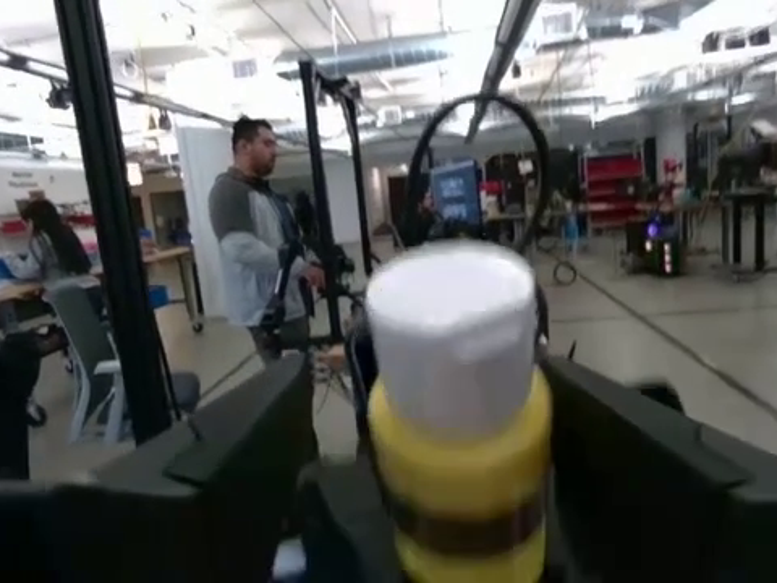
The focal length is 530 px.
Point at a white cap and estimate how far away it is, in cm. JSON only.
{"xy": [452, 300], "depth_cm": 7.9}
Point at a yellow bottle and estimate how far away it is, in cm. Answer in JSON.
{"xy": [458, 407], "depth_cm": 7.8}
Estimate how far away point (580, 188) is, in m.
6.249
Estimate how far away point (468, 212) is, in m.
2.971
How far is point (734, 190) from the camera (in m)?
5.607
